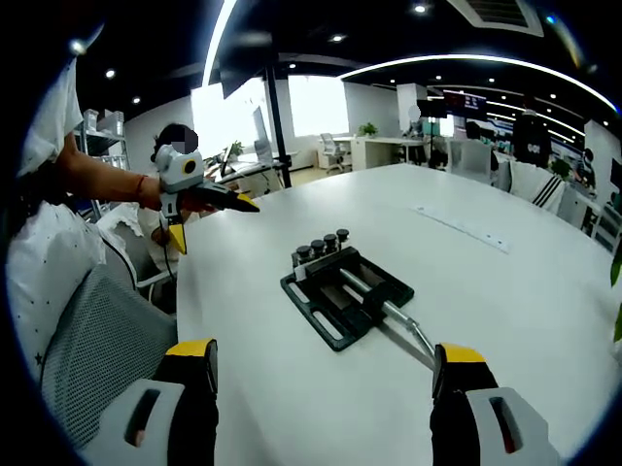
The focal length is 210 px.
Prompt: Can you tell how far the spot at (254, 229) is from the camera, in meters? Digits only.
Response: 0.499

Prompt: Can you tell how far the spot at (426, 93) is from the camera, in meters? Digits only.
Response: 3.950

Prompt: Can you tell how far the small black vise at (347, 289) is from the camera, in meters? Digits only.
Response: 0.260

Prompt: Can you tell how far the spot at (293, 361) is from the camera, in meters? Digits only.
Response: 0.202

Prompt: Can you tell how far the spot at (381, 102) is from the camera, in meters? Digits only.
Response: 4.785

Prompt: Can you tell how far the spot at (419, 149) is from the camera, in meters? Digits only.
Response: 3.682

